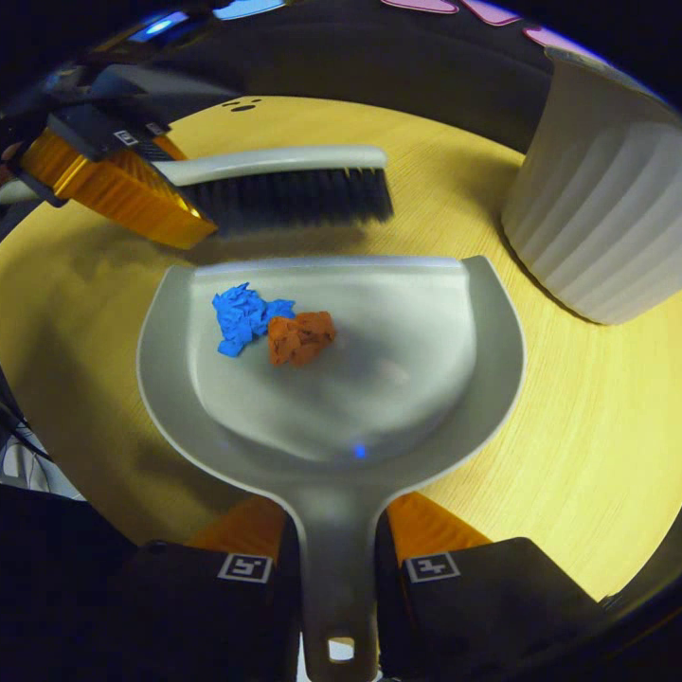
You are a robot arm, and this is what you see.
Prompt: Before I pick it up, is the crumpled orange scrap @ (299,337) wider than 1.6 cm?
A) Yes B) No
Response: A

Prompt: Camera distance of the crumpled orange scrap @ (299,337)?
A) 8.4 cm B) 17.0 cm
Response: B

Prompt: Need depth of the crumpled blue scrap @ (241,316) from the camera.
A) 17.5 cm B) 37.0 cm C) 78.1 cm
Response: A

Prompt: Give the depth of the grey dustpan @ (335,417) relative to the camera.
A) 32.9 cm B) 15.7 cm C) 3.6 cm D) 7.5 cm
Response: B

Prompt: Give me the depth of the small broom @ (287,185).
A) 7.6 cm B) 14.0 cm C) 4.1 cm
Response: B

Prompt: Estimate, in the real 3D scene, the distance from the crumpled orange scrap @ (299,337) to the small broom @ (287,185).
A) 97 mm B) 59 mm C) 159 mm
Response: A

